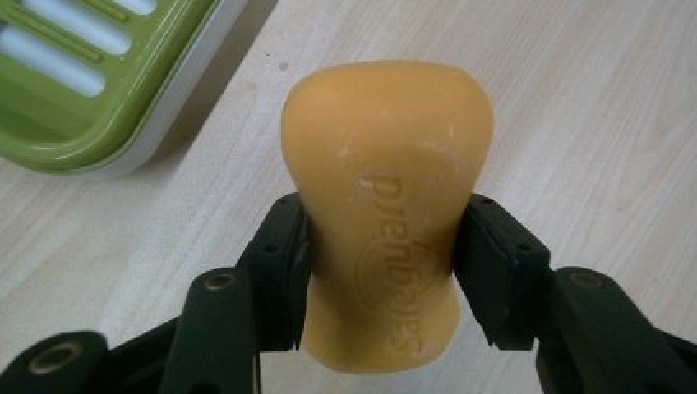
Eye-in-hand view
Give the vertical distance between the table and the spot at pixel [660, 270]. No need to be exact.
~0 millimetres.
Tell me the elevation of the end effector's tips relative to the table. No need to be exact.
~34 millimetres.
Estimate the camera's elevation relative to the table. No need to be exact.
~145 millimetres.
